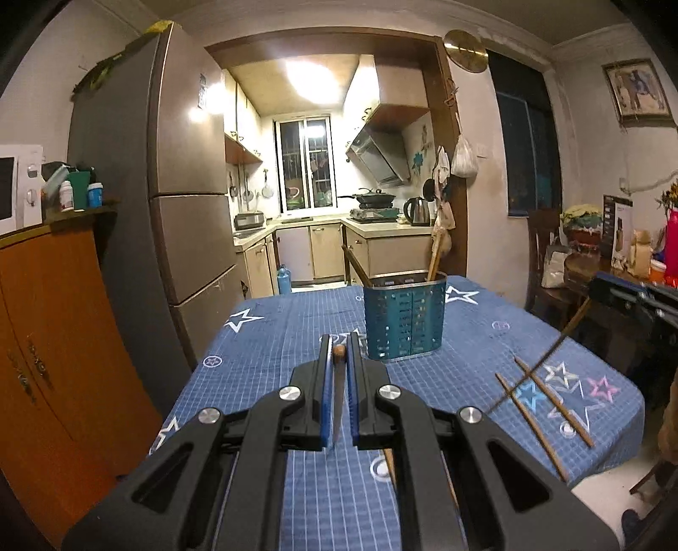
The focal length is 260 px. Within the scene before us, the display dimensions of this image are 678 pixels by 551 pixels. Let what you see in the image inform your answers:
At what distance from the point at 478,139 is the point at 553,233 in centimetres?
96.0

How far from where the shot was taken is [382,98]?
1.42 metres

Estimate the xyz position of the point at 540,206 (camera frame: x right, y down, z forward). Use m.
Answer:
(1.594, -0.590, 1.554)

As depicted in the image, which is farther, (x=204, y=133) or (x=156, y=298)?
(x=204, y=133)

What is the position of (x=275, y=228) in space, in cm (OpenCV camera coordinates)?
(-74.0, -59.6, 288.0)

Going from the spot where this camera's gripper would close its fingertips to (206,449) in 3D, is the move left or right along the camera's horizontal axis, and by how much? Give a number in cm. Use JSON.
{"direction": "left", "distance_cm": 3.5}

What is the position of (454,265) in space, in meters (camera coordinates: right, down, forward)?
(0.742, -0.093, 1.584)

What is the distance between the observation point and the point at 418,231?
1.69 meters

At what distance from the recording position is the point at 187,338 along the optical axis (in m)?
0.75

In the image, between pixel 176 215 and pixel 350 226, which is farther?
pixel 350 226

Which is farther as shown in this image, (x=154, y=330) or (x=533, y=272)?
(x=533, y=272)

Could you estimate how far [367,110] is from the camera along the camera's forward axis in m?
1.71

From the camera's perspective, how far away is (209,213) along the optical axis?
944 mm

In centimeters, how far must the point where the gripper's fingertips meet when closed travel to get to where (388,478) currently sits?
21.3

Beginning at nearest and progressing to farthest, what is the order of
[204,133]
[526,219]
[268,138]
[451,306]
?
[451,306] → [204,133] → [526,219] → [268,138]

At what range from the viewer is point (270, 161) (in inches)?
125.10

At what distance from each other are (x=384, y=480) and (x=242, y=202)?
3.50 metres

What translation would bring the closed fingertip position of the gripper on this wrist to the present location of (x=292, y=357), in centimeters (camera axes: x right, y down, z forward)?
(-9.3, 11.6, 35.3)

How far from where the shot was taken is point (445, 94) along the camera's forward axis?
3.941ft

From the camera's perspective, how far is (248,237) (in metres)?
2.03

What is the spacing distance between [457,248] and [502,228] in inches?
14.30

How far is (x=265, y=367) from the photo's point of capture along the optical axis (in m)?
0.46

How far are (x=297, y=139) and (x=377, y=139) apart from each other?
167.5 centimetres

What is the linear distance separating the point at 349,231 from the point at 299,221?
0.91 metres

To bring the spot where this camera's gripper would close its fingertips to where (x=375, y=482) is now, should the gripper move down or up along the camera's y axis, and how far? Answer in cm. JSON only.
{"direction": "down", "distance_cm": 18.6}

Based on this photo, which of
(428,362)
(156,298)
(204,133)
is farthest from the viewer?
(204,133)

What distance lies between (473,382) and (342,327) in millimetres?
320
